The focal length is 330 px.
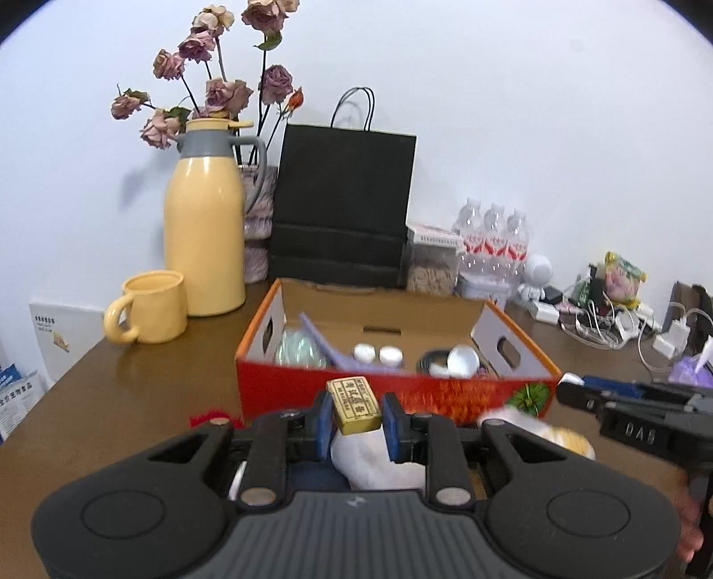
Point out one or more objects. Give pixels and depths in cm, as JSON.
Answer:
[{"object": "small gold box", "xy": [354, 404], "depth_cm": 14.3}, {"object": "table", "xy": [133, 401], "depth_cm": 29.0}]

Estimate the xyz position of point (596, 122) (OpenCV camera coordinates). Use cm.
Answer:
(64.4, -54.0, 59.6)

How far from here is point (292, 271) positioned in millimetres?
640

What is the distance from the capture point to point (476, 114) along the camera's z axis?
613 millimetres

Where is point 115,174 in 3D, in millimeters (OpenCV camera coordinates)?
(-629, -383, 623)

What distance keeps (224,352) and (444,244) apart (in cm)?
41.3

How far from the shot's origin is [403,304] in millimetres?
499

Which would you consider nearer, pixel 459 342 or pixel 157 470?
pixel 157 470

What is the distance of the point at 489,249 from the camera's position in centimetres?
69.5

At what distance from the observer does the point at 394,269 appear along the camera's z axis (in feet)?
2.095

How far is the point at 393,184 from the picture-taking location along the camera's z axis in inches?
22.68

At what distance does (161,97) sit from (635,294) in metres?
1.424

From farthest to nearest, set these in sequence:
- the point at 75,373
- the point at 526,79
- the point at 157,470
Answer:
the point at 526,79
the point at 75,373
the point at 157,470

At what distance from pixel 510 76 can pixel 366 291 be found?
650 mm

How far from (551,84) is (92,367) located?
1088mm

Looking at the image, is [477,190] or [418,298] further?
[477,190]

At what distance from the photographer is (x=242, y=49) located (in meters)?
0.528

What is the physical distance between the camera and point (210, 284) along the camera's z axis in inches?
18.72
